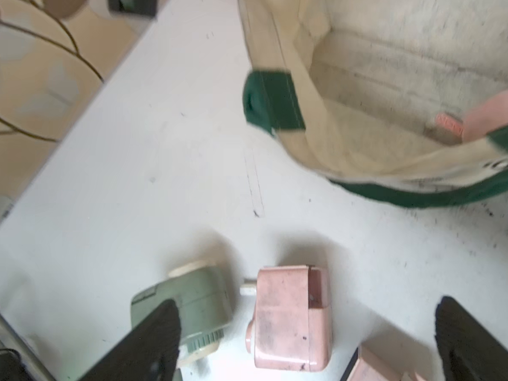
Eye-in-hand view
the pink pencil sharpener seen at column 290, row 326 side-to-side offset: 0.6 cm left
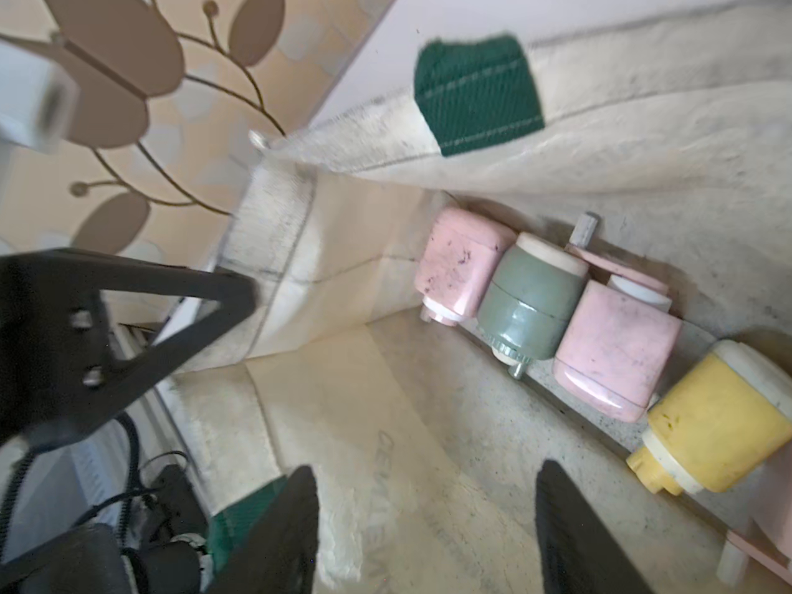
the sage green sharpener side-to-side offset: 7.5 cm right
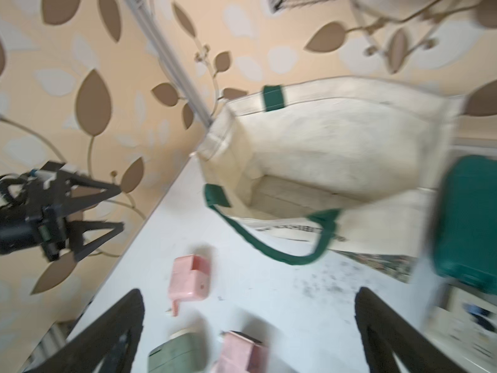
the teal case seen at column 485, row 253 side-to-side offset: 31.3 cm right
